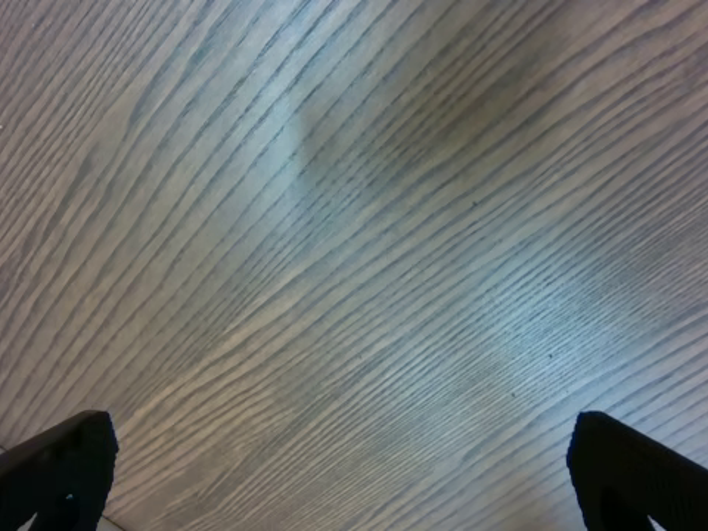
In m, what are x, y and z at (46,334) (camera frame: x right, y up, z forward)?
(-0.193, -0.043, 0.291)

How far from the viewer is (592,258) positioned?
0.256 m

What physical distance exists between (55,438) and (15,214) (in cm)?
23.9

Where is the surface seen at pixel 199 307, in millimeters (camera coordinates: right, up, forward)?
(-91, -25, 278)

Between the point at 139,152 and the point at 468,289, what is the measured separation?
0.190 metres

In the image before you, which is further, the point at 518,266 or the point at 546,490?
the point at 546,490

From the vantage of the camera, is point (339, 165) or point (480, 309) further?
point (480, 309)

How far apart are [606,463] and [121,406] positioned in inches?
12.09

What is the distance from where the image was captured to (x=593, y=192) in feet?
0.794

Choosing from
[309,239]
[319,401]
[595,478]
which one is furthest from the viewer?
[319,401]

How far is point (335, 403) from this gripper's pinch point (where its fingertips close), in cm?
21.3

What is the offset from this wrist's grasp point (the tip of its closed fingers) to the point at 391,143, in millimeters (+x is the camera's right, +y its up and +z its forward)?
(22, 94, 141)

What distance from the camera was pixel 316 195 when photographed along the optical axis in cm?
24.8

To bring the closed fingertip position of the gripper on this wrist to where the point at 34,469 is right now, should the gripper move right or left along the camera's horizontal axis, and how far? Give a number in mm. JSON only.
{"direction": "left", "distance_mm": 44}

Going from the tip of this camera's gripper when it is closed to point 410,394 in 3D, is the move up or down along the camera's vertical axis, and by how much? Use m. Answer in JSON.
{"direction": "down", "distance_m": 0.045}

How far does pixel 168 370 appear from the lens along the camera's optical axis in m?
0.297

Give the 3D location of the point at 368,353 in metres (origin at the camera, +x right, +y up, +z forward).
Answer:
(0.008, -0.052, 0.285)

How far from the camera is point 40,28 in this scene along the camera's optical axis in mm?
221

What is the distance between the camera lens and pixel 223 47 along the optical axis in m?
0.221

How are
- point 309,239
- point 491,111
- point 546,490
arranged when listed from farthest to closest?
point 546,490, point 309,239, point 491,111

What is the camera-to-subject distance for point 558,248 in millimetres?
254

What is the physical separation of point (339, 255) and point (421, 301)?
0.053m

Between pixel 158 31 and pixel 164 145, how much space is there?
0.053 metres

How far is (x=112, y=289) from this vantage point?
27.6 centimetres

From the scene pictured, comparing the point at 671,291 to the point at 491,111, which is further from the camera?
the point at 671,291

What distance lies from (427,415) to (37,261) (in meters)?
0.251

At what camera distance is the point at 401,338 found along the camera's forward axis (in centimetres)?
28.0
